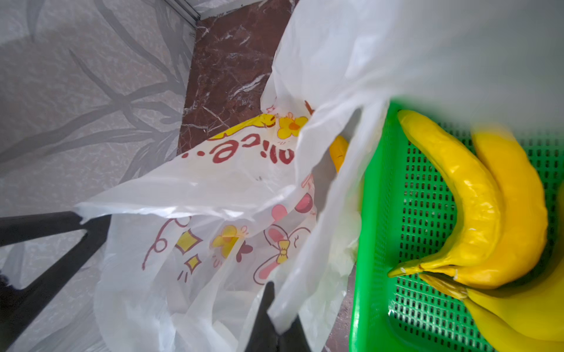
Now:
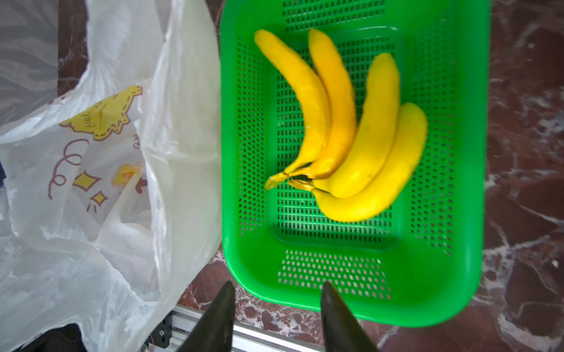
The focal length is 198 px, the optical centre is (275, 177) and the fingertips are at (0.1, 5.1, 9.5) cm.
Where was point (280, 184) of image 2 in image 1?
[408, 274]
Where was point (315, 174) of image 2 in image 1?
[467, 280]
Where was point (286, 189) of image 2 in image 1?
[410, 278]
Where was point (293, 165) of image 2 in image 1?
[437, 262]
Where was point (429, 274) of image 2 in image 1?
out of view
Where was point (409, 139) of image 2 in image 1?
out of view
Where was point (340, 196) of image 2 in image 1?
[528, 335]
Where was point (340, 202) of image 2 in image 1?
[526, 341]
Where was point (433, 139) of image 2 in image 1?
out of view
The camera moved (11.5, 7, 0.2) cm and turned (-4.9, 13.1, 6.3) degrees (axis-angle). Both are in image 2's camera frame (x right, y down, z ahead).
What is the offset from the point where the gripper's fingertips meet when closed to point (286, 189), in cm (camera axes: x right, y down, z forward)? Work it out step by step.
Match in image 1: (410, 278)
Lens distortion: small
With the camera's turn undone = (410, 278) rotated by (4.9, -13.1, -6.3) degrees = (356, 237)
Parallax in x = 356 - 286 = 70 px
Pixels from centre = 356 - 275 = 81 px
Depth = (focal length · move right - pixels from centre · move ahead) / parallax = (198 · 11.5 - 81 · 0.2) / 70 = (2277 - 16.2) / 70 = 2260.8 / 70 = 32.3 cm
Right of the camera = (x - centre x) · depth / focal length = (286 - 275) · 32.3 / 198 = 1.8 cm
Down from the camera = (y - centre y) · depth / focal length = (189 - 177) · 32.3 / 198 = 2.0 cm
From the fingertips = (right, down, depth) - fingertips = (1.8, 2.0, 32.3) - (0.1, 5.1, 9.5) = (1.7, -3.1, 22.8) cm
Is that point where the fingertips would close? no
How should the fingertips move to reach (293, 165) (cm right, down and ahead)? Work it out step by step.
Match in image 1: (437, 262)
Lens distortion: small
With the camera's turn undone = (437, 262) rotated by (4.9, -13.1, -6.3) degrees = (375, 220)
Parallax in x = 375 - 293 = 82 px
Pixels from centre = 375 - 275 = 100 px
Depth = (focal length · move right - pixels from centre · move ahead) / parallax = (198 · 11.5 - 100 · 0.2) / 82 = (2277 - 20) / 82 = 2257 / 82 = 27.5 cm
Right of the camera ≈ 2.5 cm
Down from the camera ≈ -1.5 cm
From the fingertips = (right, down, depth) - fingertips = (2.5, -1.5, 27.5) - (0.1, 5.1, 9.5) = (2.4, -6.6, 18.0) cm
Is that point where the fingertips would close? no
